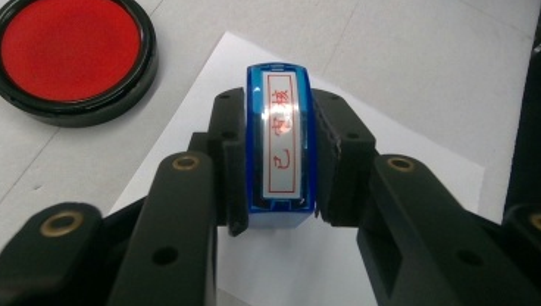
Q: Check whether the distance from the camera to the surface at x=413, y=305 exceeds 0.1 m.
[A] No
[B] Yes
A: A
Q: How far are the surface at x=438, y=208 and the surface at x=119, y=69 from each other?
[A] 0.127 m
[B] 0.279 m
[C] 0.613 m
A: A
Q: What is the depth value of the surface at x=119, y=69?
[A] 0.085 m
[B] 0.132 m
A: B
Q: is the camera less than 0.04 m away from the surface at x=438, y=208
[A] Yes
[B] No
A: B
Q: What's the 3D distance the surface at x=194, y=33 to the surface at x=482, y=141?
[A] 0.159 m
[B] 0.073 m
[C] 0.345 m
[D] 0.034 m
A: A
